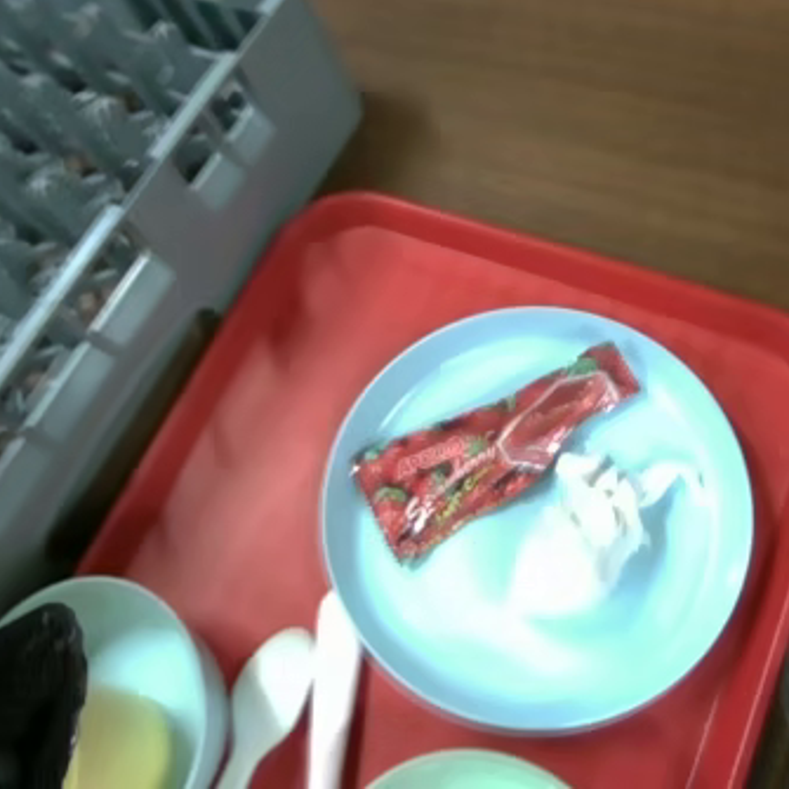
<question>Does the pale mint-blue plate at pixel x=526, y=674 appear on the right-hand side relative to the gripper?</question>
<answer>yes</answer>
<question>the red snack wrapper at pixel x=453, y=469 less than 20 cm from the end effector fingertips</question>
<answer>no</answer>
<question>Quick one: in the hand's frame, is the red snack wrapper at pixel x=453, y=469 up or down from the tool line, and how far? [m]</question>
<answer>down: 0.119</answer>
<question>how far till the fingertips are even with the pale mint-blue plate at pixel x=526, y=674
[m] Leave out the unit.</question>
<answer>0.163</answer>
